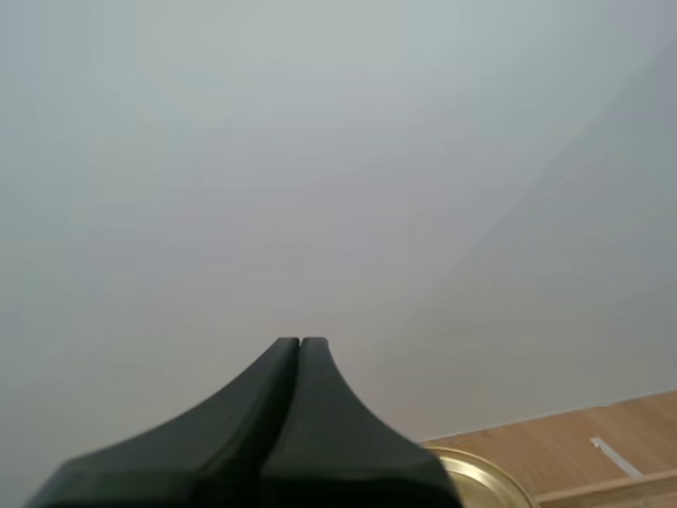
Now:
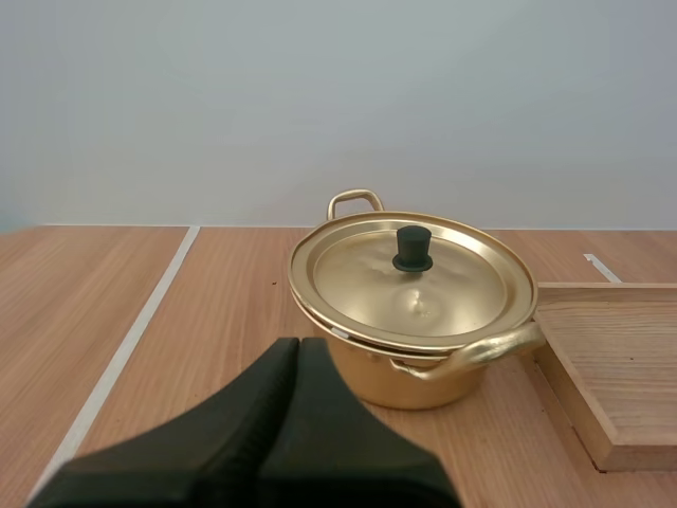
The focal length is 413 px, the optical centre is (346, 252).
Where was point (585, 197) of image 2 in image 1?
[574, 379]
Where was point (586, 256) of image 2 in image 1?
[593, 441]
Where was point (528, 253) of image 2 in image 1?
[538, 449]
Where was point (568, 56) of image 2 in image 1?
[514, 275]
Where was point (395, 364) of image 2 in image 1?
out of view
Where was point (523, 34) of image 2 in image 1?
[472, 268]
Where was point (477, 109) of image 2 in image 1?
[453, 328]
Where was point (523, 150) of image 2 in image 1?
[503, 352]
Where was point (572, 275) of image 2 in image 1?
[585, 469]
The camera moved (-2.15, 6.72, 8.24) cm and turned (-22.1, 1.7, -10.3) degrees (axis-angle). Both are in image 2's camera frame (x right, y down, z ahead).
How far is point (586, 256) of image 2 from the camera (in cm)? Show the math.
Same point in image 1: (593, 441)
Lens distortion: small
With the camera's turn undone = (593, 441) rotated by (22.1, -1.7, 10.3) degrees = (532, 303)
Disparity in x = 532 - 586 = -54 px
Pixels from centre = 532 - 346 = 186 px
Depth = (focal length × move right - pixels from centre × move ahead) / disparity = (413 × (-2.15) - 186 × 8.24) / (-54) = (-887.95 - 1532.64) / (-54) = -2420.59 / (-54) = 44.8 cm
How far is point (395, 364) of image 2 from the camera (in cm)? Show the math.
Same point in image 1: out of view, so can't triangulate
Estimated depth ≈ 23.1 cm
